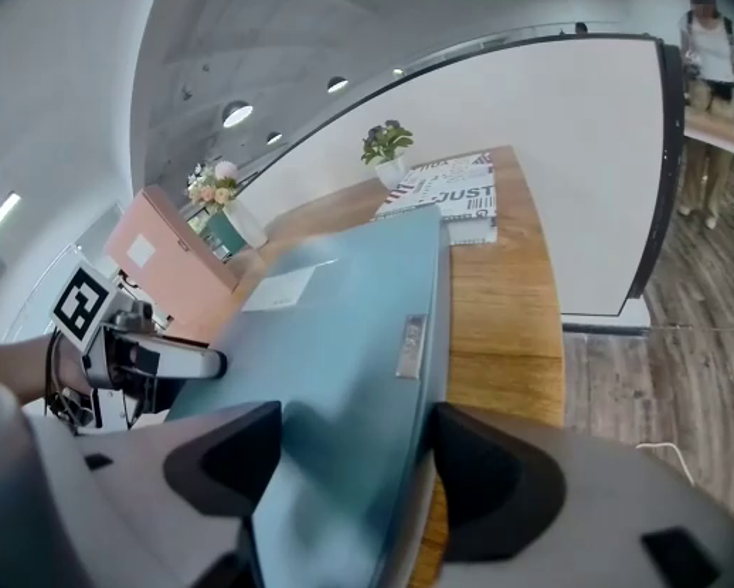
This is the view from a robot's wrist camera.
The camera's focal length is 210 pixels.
Pick the nearer of the spot at x=350, y=206 and the metal label holder at pixel x=411, y=350.
=> The metal label holder at pixel x=411, y=350, it seems.
I'd like the distance from the camera to the spot at x=499, y=234. Round it.
=> Approximately 0.22 metres.
How far is the spot at x=294, y=400 from where the picture was taken? Round it.
=> Somewhere near 0.10 metres.
how far the metal label holder at pixel x=411, y=350 from the spot at x=254, y=441
Round it.
=> The distance is about 0.07 metres.
Of the spot at x=254, y=441 and the spot at x=251, y=235, is the latter farther from the camera?
=> Yes
Depth reading at the spot at x=285, y=109? Round it.
=> Roughly 4.55 metres from the viewpoint.
